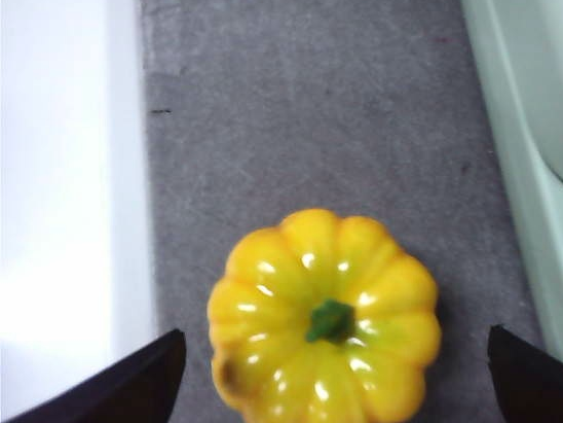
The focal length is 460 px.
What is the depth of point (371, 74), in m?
0.225
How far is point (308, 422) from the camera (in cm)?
12.9
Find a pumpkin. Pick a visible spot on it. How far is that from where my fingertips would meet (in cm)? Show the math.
Where the fingertips would meet: pixel (340, 343), depth ≈ 12.3 cm
Pumpkin: pixel (324, 325), depth ≈ 13.3 cm
Ahead = object depth - fingertip depth = 13.3 - 12.3 = 1.0 cm
Right of the fingertips ≈ -0.5 cm
Down from the fingertips ≈ -0.3 cm
Total distance = √(ahead² + right² + down²) = √(1.0² + (-0.5)² + (-0.3)²) = 1.2 cm
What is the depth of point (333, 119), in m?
0.218
